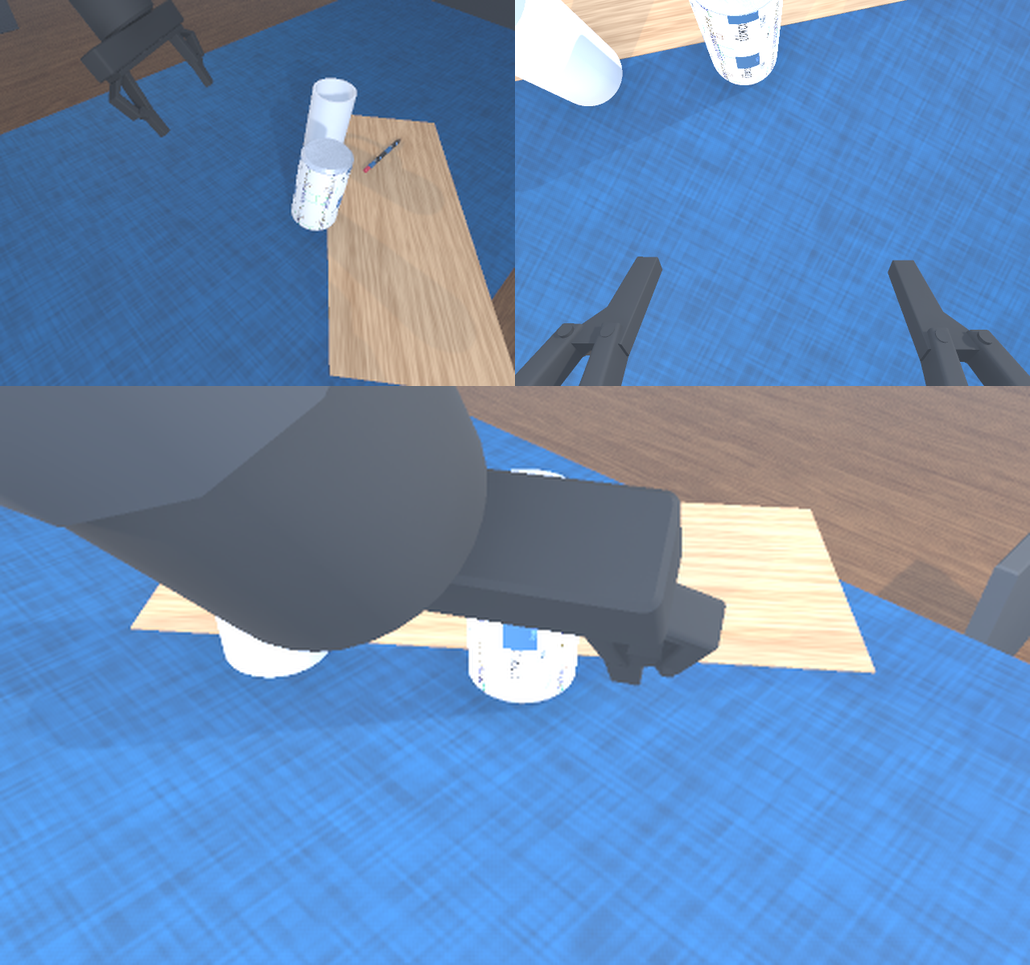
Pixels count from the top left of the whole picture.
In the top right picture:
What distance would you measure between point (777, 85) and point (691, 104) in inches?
3.51

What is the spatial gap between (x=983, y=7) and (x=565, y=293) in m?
0.523

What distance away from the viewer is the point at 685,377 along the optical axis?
29.0 centimetres

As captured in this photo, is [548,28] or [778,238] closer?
[548,28]

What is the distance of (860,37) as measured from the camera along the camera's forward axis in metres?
0.295

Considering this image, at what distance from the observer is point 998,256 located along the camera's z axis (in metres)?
0.301

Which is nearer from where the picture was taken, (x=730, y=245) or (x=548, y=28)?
(x=548, y=28)

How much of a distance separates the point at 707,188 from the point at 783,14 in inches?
7.64

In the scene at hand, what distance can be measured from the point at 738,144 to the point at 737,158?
0.015m

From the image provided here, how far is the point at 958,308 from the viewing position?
0.985ft

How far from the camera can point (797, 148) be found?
293 mm

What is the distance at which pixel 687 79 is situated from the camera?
28.8 centimetres

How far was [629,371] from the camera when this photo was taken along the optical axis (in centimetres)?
28.8

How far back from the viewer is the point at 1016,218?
0.302 m

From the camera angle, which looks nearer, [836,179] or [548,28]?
[548,28]

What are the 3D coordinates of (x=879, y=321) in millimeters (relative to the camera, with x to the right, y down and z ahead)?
(112, 134, 297)

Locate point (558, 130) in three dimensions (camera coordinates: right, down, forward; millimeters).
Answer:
(-214, -62, 284)
